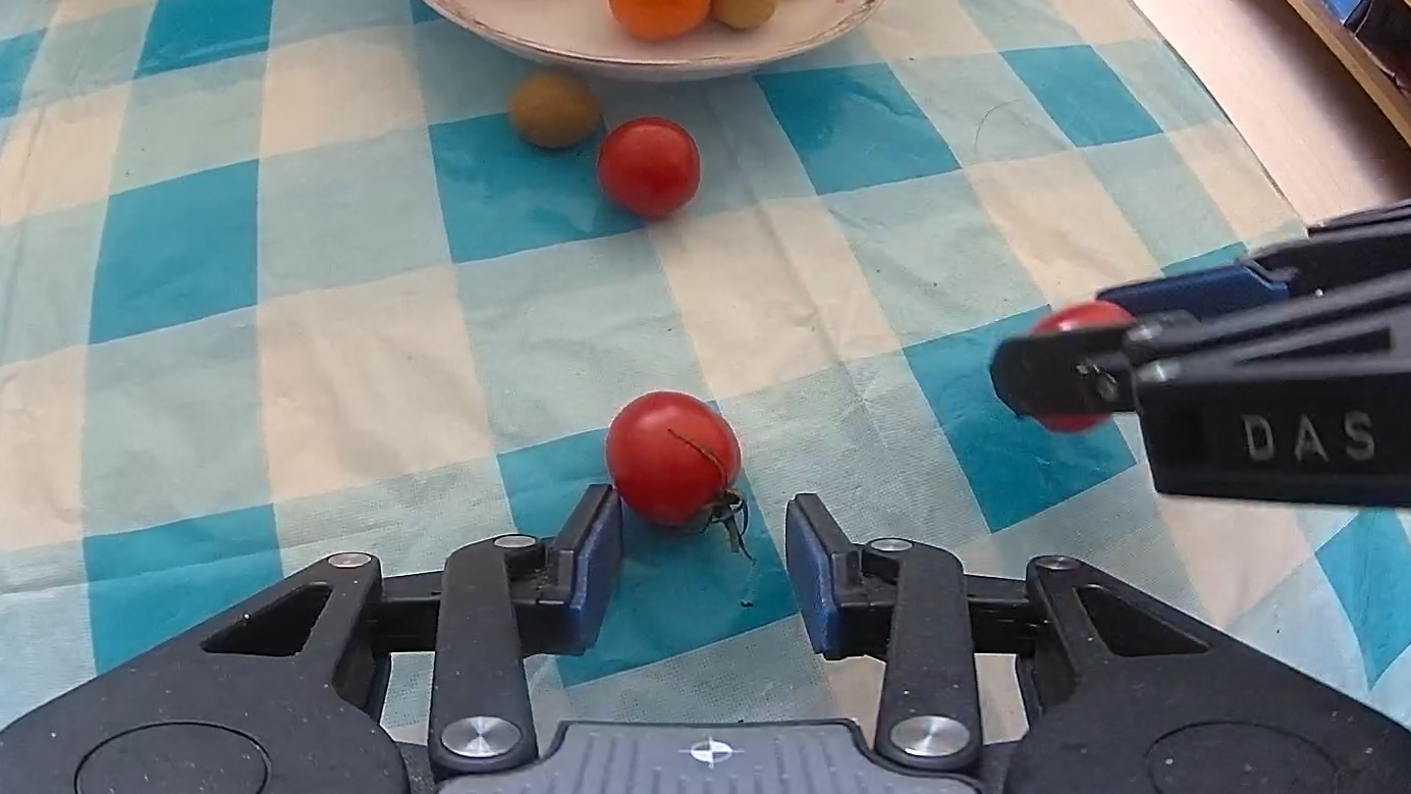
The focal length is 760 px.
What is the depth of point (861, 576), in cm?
10.7
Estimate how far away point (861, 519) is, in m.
0.178
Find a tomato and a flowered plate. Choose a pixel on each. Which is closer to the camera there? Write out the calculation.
Tomato: at (647, 159), depth ≈ 20.0 cm
Flowered plate: at (550, 16), depth ≈ 24.6 cm
Compare the depths: 20.0 < 24.6
Answer: tomato
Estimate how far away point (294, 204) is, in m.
0.198
